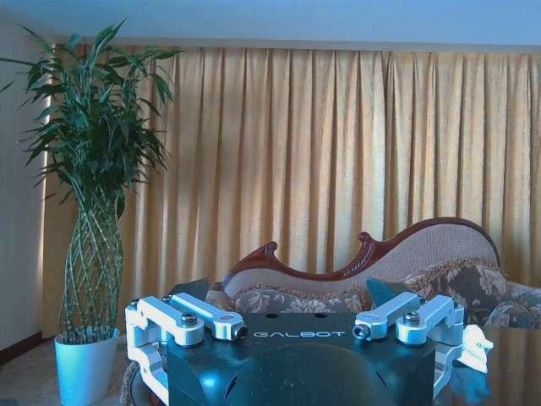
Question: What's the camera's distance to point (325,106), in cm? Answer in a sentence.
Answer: The depth of point (325,106) is 257.4 cm.

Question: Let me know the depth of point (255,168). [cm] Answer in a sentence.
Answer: The camera is separated from point (255,168) by 258.0 cm.

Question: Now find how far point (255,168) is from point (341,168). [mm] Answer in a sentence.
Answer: Between point (341,168) and point (255,168), the distance is 662 mm.

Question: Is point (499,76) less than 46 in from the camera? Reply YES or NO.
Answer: NO

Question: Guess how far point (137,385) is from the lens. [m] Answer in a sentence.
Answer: The range from the camera to point (137,385) is 1.096 m.

